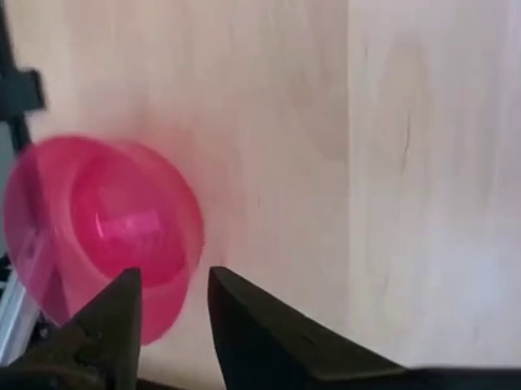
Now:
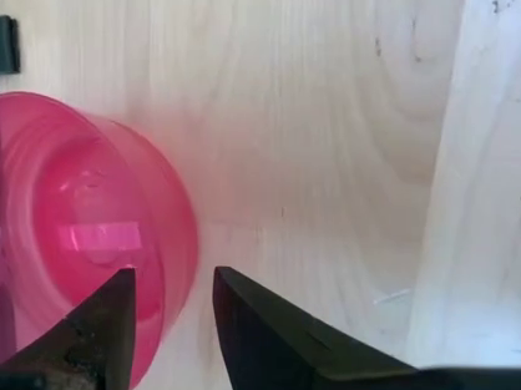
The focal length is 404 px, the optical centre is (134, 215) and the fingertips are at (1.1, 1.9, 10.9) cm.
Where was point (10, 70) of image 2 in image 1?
[37, 108]
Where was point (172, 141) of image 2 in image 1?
[172, 147]
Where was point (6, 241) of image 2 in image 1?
[54, 239]
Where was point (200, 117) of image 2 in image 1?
[191, 126]
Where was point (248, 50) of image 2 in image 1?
[218, 65]
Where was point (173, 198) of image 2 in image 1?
[180, 192]
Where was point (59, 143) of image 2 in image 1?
[85, 163]
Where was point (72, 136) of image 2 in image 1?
[96, 156]
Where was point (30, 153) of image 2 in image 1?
[63, 174]
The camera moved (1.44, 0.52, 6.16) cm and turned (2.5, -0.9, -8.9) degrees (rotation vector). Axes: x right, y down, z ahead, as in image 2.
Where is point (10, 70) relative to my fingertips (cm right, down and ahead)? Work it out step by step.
In image 1: (37, 108)
Lens distortion: small
Without the rotation = (37, 108) rotated by (-2.5, 0.9, 8.9) degrees = (61, 114)
Shift in x = 61 - 10 = 51 px
Pixels from centre = 61 - 134 = -73 px
Depth = (focal length * move right - pixels from centre * move ahead) / shift = (404 * 1.44 - (-73) * 6.16) / 51 = (581.76 - (-449.68)) / 51 = 1031.44 / 51 = 20.2 cm
Right of the camera = (x - centre x) * depth / focal length = (10 - 134) * 20.2 / 404 = -6.2 cm
Down from the camera = (y - centre y) * depth / focal length = (70 - 215) * 20.2 / 404 = -7.2 cm
Offset = (right, down, depth) - fingertips = (-6.2, -7.2, 20.2) - (1.1, 1.9, 10.9) = (-7.3, -9.1, 9.3) cm
Between the fingers? no
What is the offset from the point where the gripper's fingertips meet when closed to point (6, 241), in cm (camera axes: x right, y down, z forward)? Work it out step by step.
In image 1: (54, 239)
Lens distortion: small
Without the rotation = (54, 239) rotated by (-2.5, 0.9, 8.9) degrees = (56, 244)
Shift in x = 56 - 6 = 50 px
Pixels from centre = 56 - 134 = -78 px
Depth = (focal length * move right - pixels from centre * move ahead) / shift = (404 * 1.44 - (-78) * 6.16) / 50 = (581.76 - (-480.48)) / 50 = 1062.24 / 50 = 21.2 cm
Right of the camera = (x - centre x) * depth / focal length = (6 - 134) * 21.2 / 404 = -6.7 cm
Down from the camera = (y - centre y) * depth / focal length = (241 - 215) * 21.2 / 404 = 1.4 cm
Offset = (right, down, depth) - fingertips = (-6.7, 1.4, 21.2) - (1.1, 1.9, 10.9) = (-7.8, -0.5, 10.3) cm
Between the fingers? no
